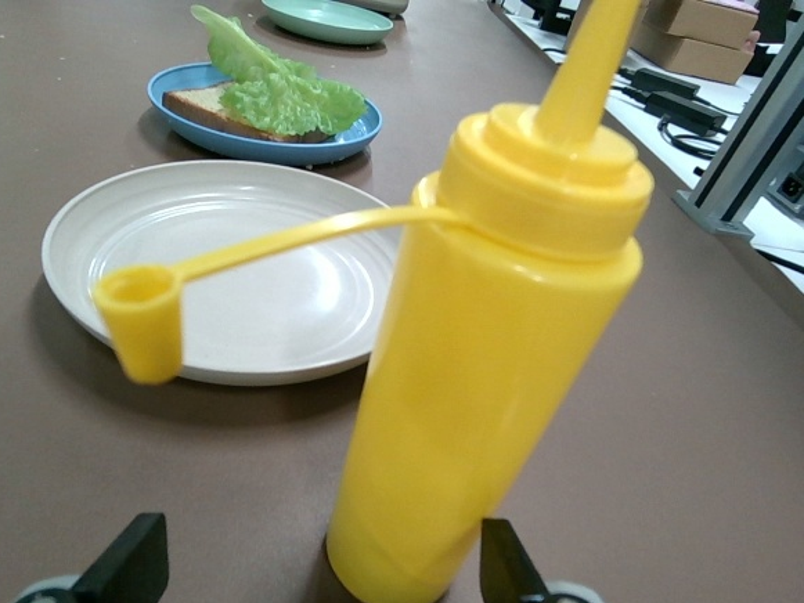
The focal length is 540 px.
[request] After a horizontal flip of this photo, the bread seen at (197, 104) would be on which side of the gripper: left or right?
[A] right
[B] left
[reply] A
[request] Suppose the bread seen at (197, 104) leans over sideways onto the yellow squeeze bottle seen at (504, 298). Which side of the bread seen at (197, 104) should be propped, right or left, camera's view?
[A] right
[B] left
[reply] A
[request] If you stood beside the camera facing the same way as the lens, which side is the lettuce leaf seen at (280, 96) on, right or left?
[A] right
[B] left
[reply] B
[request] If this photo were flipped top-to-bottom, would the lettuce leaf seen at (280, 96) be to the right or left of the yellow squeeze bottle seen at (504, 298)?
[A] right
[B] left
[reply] B
